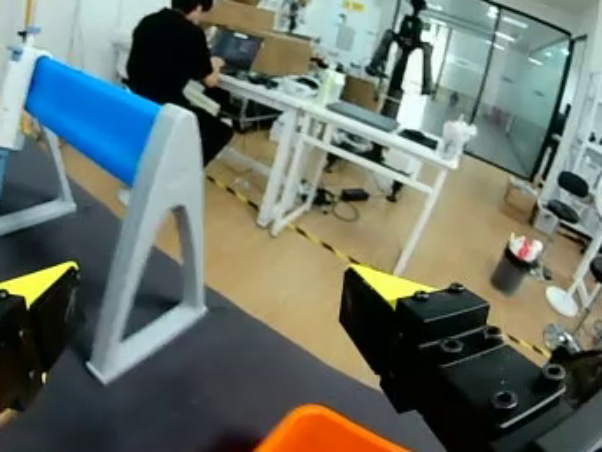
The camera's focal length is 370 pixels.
1. Give me the depth of point 282,42. (in feet) Digits only.
10.2
2. Please tell me whether point 490,74 or point 35,416 is farther from the camera.
point 490,74
3. please estimate depth for point 494,98
(in feet) Digits only.
15.7
4. point 214,169 or point 450,70 nearer to camera
point 214,169
5. How far does the camera sit from point 448,98 in feet? Digits only.
16.7
